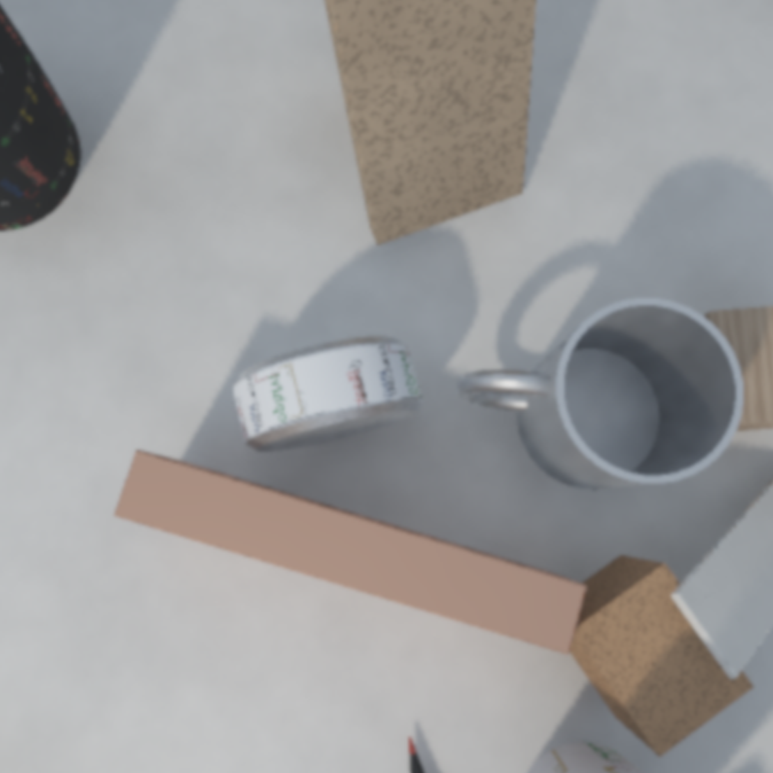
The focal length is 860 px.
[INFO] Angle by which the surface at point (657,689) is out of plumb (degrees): 90
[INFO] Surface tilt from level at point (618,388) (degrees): 0
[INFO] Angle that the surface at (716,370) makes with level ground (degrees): 90
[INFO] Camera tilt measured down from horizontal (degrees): 82
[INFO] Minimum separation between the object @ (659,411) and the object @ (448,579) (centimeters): 4.5
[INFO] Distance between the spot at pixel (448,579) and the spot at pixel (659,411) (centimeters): 16.0
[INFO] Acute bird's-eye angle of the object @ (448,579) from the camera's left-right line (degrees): 17
